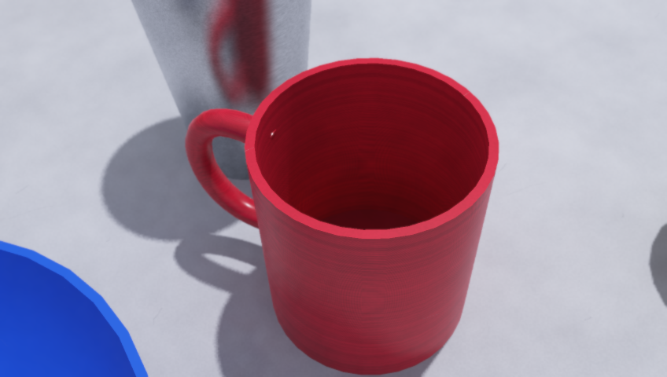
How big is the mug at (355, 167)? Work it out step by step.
True size: about 11.1 cm
Endpoints: (301, 73), (451, 336)
Apparent size = sqrt((451 - 301)^2 + (336 - 73)^2) = 303 px
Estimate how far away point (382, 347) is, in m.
0.228
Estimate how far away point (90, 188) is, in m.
0.308
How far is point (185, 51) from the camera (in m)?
0.245
